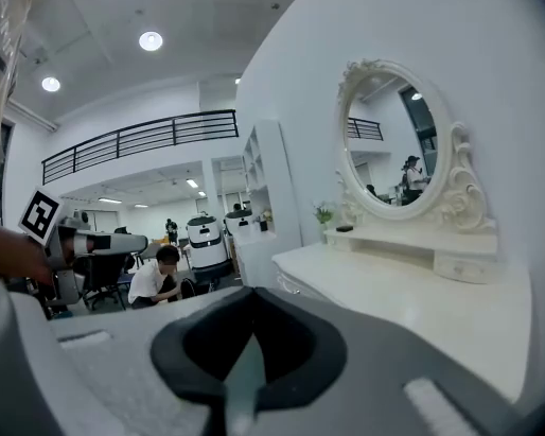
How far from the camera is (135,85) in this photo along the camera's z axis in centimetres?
257.4

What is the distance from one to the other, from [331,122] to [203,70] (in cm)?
443.9

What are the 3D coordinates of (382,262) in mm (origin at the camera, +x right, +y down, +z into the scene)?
(429, 176, 567)

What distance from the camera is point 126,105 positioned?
9.182 feet

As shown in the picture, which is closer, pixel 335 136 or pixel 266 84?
pixel 335 136

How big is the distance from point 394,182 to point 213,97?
479.5cm

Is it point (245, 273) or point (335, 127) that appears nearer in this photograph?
point (335, 127)

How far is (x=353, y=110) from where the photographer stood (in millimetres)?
700

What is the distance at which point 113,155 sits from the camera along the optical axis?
9.093 ft

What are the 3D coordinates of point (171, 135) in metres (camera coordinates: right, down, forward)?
(-2.487, -2.055, 3.228)

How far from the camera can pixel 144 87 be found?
276.5cm

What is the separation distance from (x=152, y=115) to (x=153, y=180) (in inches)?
74.47

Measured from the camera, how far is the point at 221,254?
9.233 feet

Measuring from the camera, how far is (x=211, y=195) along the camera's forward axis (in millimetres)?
3471

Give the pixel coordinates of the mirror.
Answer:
(386, 140)

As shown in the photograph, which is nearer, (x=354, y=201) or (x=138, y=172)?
(x=354, y=201)

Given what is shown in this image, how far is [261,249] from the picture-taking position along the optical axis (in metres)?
1.497

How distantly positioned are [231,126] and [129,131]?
2.753m
